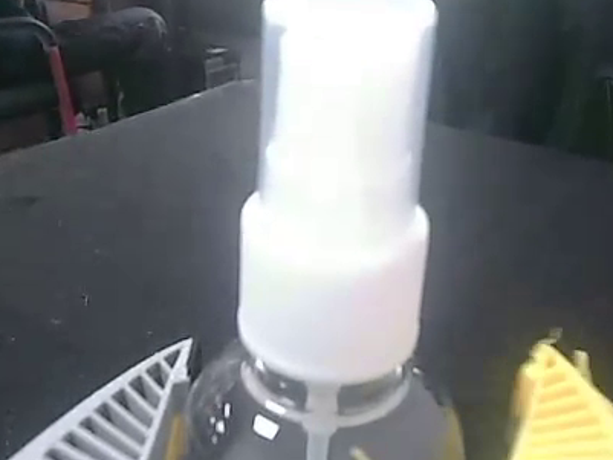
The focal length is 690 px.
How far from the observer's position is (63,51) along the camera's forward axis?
7.102 feet

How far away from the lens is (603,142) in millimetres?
508

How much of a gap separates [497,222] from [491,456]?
0.166m

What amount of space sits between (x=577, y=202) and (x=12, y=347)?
0.291 m

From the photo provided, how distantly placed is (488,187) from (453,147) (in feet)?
0.198

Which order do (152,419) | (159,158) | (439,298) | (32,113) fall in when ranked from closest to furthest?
(152,419)
(439,298)
(159,158)
(32,113)

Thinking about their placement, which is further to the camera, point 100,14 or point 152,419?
point 100,14

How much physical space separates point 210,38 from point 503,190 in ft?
8.578

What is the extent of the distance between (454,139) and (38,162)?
27.0cm

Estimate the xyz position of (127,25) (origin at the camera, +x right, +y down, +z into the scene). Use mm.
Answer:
(-604, -692, 2313)

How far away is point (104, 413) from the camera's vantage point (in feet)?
0.343

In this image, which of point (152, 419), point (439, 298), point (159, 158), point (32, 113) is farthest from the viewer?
point (32, 113)

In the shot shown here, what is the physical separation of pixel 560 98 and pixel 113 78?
211.8cm

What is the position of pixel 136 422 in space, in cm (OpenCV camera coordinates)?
(-2.5, 2.9, 10.2)

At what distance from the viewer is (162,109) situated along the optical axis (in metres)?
0.522

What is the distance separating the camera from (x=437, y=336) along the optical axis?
0.904 ft

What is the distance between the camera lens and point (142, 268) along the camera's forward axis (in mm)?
320

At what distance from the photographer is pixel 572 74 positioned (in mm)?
494

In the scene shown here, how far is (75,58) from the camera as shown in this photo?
2209mm

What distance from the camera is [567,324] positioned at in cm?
28.4

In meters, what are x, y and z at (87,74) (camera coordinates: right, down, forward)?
(-0.727, -0.519, 2.273)

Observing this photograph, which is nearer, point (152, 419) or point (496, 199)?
point (152, 419)

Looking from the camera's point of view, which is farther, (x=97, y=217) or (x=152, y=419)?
(x=97, y=217)
